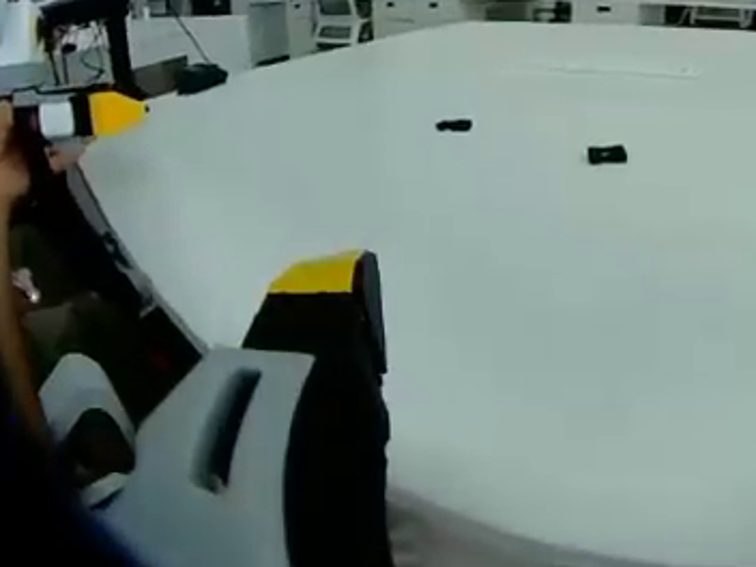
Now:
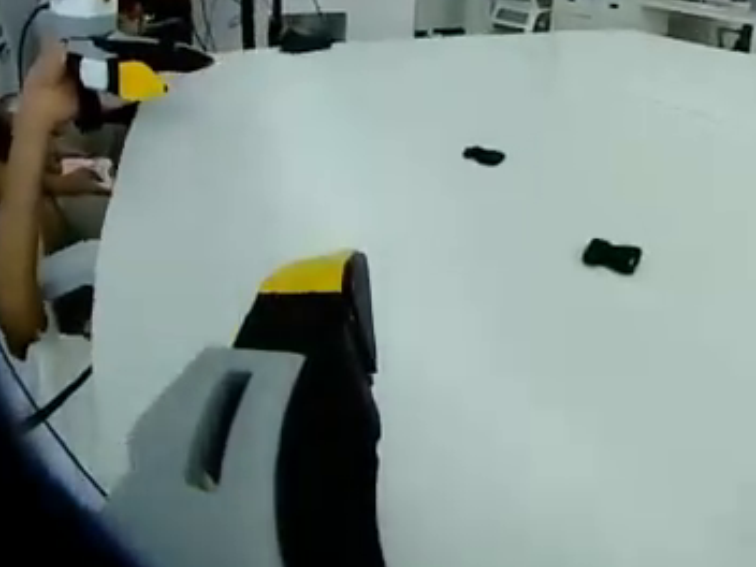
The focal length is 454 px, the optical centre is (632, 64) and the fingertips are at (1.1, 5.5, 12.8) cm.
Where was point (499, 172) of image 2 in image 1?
[470, 138]
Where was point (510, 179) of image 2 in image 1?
[480, 143]
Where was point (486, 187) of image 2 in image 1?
[462, 154]
